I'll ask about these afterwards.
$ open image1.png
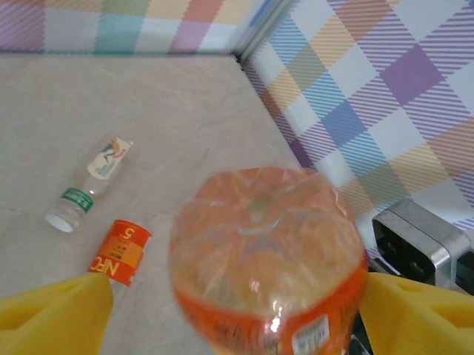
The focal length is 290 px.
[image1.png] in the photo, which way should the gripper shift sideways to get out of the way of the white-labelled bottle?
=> right
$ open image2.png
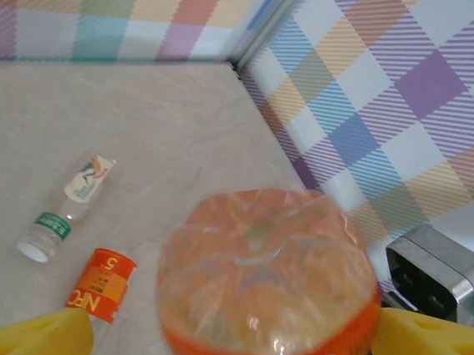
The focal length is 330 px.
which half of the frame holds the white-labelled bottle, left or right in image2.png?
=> left
